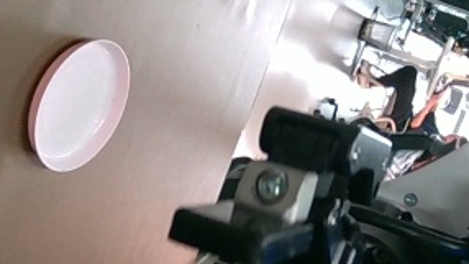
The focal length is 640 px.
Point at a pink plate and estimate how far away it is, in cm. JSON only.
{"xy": [82, 91], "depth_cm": 84.6}
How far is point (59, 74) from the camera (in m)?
0.78
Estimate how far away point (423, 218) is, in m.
0.27
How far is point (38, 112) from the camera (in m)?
0.77
